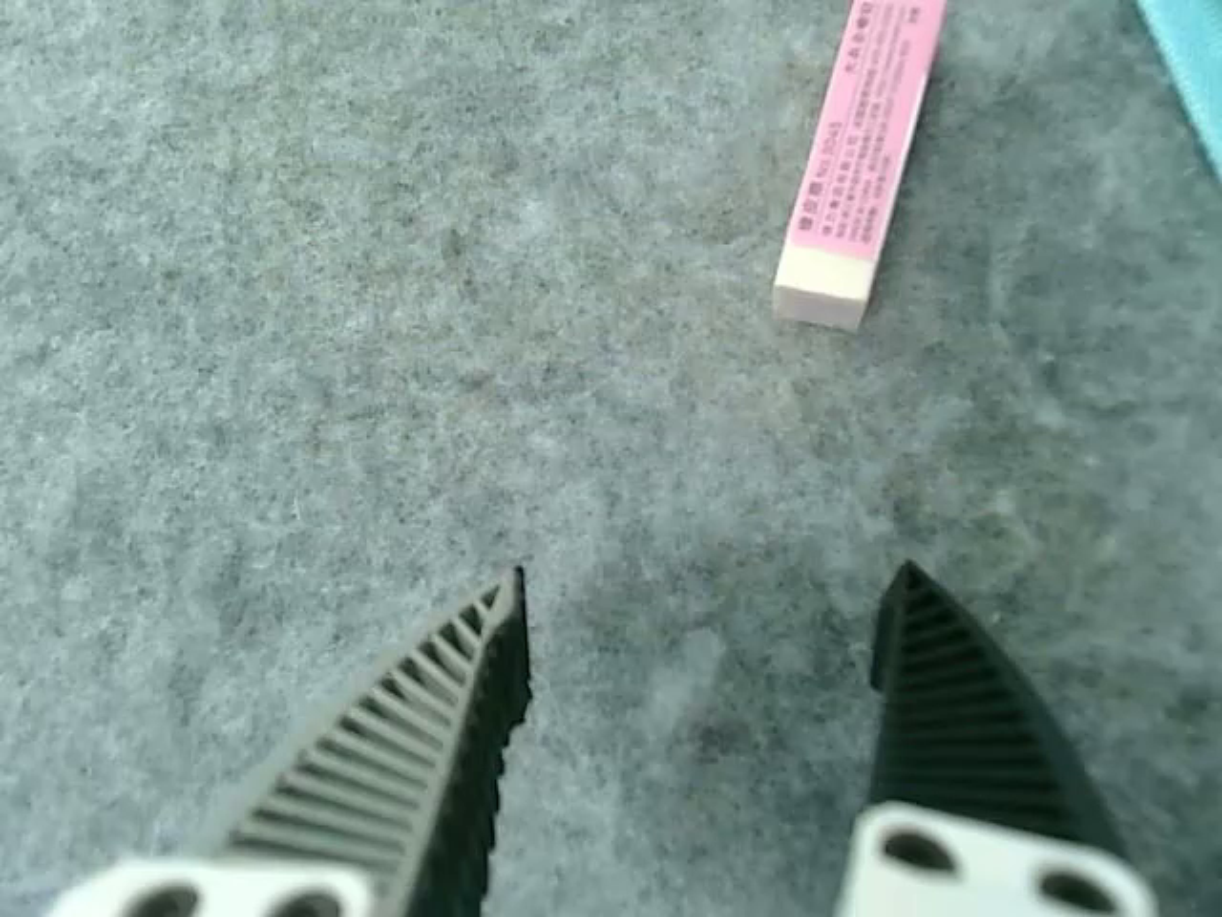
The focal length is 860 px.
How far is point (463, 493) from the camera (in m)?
0.15
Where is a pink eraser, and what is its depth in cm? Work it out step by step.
Location: (862, 151)
Endpoints: (812, 144), (904, 170)
Size in pixels = sqrt((904 - 812)^2 + (170 - 144)^2) = 96 px
Physical size: about 1.5 cm
Depth = focal length * physical size / size in pixels = 860 * 1.5 / 96 = 13.4 cm
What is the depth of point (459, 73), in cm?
16.8
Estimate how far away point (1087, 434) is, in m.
0.14
